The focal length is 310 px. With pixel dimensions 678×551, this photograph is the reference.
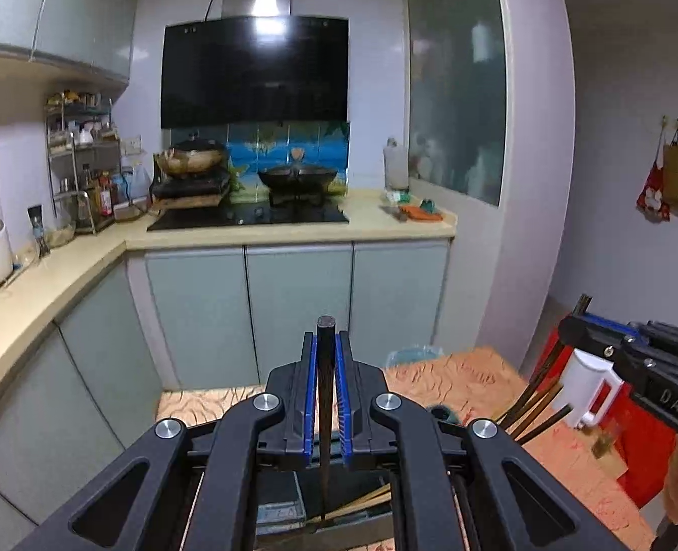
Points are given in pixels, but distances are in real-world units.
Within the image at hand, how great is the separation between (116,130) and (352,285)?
50.52 inches

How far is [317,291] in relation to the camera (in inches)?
43.13

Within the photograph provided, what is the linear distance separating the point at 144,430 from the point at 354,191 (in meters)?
1.433

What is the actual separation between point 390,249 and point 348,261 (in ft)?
0.513

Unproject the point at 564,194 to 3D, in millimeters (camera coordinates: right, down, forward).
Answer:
(765, -263, 819)

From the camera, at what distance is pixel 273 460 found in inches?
2.60

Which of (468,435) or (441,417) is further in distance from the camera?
(441,417)

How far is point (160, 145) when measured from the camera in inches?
48.39

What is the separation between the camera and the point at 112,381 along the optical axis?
0.728 metres

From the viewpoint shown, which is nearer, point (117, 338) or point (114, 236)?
point (117, 338)

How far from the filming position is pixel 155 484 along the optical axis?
46 millimetres

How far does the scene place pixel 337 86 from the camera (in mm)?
1197

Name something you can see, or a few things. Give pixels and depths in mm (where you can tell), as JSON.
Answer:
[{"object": "rose-patterned counter", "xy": [463, 376], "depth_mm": 533}, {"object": "white kettle", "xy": [587, 393]}, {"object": "dark holder", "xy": [322, 535]}]

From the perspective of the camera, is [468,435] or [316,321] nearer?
[468,435]

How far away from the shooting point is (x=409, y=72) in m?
1.307

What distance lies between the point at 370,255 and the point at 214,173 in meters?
0.667

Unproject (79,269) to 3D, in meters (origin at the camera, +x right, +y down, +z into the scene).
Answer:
(-0.705, -0.010, 0.632)

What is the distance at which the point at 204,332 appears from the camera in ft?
3.538
